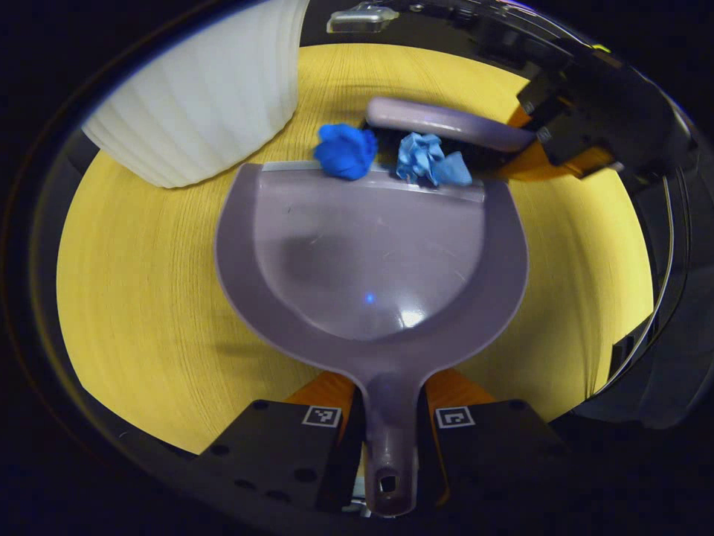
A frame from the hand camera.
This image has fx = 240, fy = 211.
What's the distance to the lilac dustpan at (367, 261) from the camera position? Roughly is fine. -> 165 millimetres.
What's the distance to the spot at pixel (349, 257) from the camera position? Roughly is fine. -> 165 millimetres.
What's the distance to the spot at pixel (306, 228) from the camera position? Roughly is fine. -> 167 millimetres.
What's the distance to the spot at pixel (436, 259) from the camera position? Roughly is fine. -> 165 millimetres.
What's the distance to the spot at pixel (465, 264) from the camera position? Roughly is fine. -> 164 millimetres.
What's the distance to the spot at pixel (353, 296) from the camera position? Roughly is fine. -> 160 millimetres.
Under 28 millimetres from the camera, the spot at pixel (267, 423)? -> No.
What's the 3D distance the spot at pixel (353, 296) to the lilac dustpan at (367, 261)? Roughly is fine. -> 29 millimetres or so.
